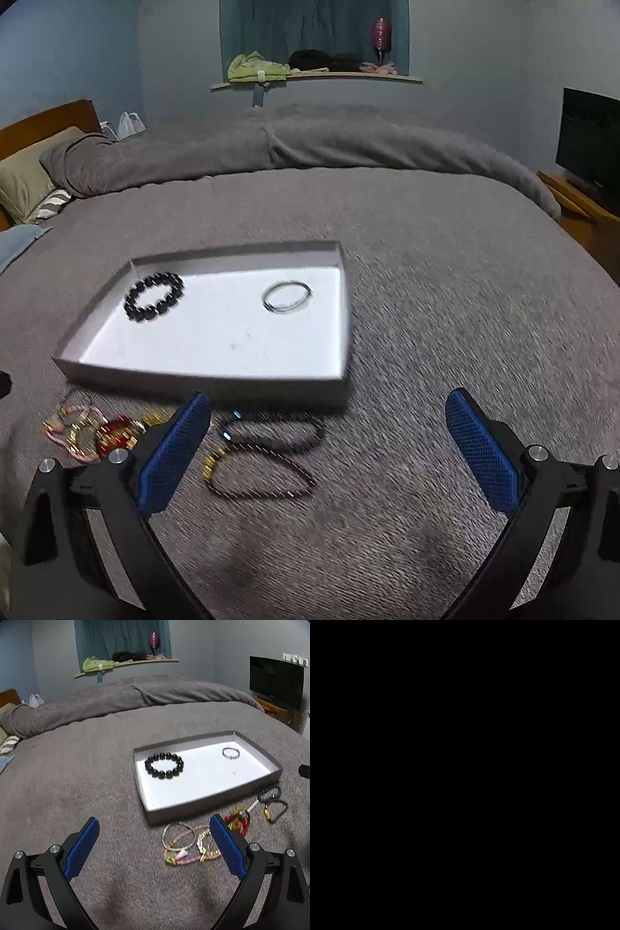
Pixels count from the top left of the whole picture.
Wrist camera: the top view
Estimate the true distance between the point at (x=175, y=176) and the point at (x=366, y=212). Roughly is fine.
approx. 25 inches
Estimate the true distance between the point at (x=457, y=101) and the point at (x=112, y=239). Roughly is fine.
approx. 96 inches
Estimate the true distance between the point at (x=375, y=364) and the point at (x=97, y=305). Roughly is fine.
approx. 13 inches
